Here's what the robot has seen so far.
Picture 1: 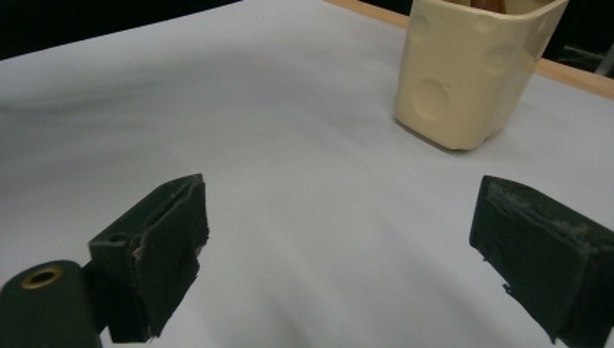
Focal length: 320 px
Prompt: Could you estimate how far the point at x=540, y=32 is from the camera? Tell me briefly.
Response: 8.1 inches or so.

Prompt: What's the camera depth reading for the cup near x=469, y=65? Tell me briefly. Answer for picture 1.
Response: Roughly 8.2 inches.

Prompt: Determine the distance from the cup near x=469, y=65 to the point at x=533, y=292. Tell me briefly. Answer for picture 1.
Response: 7.1 inches or so.

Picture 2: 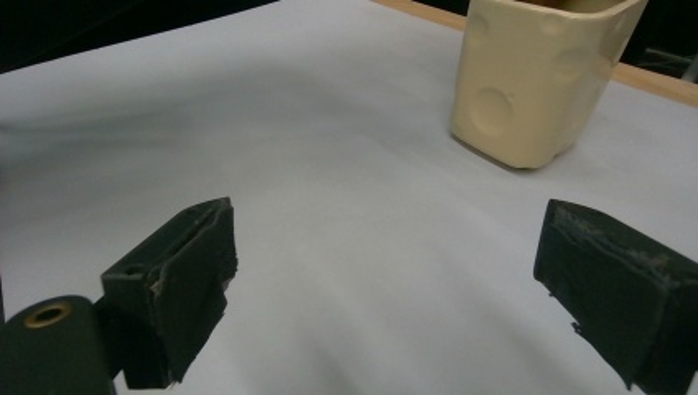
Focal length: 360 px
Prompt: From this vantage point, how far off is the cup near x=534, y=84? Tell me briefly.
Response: I'd estimate 8.3 inches.

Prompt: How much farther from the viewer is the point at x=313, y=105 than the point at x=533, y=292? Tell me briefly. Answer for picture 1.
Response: The point at x=313, y=105 is 9.9 inches farther back.

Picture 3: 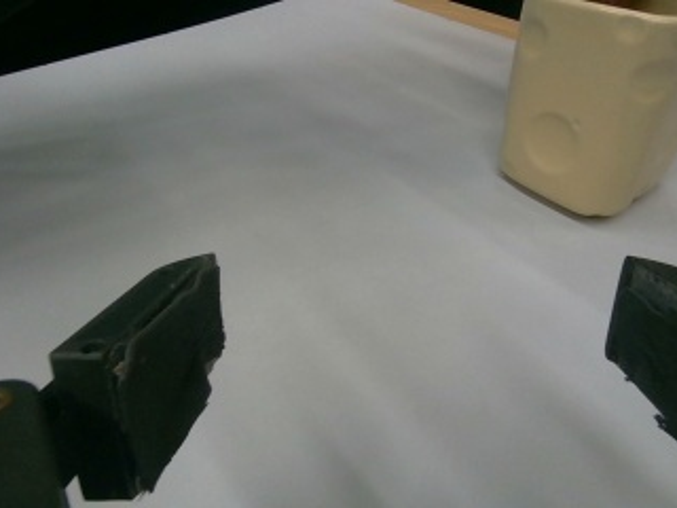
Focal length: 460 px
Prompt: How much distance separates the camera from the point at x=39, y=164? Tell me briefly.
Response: The camera is 13.5 inches from the point at x=39, y=164.

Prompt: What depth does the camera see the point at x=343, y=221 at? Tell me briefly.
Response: Approximately 10.6 inches.

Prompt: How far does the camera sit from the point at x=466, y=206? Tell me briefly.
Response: 10.6 inches or so.

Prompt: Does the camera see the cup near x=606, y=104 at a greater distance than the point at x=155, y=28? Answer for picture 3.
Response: nope

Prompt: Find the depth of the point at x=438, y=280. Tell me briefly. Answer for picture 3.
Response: Somewhere near 9.1 inches.

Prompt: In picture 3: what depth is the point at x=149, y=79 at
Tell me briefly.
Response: Estimated at 17.1 inches.

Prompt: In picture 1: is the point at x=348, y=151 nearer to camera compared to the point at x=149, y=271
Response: nope

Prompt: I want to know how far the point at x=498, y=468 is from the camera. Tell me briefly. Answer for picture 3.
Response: Depth: 6.4 inches.

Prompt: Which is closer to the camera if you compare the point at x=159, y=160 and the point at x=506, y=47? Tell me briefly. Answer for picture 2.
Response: The point at x=506, y=47 is in front.

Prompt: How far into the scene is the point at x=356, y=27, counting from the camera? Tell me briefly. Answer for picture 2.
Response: Its depth is about 18.8 inches.

